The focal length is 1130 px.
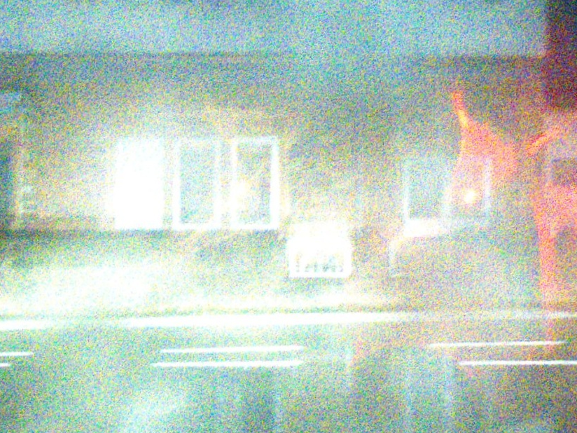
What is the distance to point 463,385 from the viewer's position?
65.7 feet

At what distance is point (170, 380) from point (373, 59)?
6326mm

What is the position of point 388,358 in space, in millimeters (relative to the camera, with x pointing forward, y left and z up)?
(16775, -1468, -1998)

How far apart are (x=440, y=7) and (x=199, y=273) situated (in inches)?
253

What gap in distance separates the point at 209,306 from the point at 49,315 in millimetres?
2308

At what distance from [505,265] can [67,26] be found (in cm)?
826

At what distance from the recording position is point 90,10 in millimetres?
19222

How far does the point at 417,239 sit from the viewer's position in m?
19.7

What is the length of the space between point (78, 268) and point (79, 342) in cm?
105

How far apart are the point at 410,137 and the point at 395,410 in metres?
4.51

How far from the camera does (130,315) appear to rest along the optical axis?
16.0 m

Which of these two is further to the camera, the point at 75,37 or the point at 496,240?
the point at 75,37

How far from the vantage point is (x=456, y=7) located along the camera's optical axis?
774 inches

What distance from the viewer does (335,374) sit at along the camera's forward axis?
63.7 feet

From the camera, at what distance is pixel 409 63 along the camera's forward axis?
19785 millimetres

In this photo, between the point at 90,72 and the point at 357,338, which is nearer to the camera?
the point at 357,338

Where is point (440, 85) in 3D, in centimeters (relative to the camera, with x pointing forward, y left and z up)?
(1979, -262, 214)

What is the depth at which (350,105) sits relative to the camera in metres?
19.5

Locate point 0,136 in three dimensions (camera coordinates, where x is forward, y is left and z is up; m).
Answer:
(19.53, 5.03, 1.33)

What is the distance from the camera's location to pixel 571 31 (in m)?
29.0
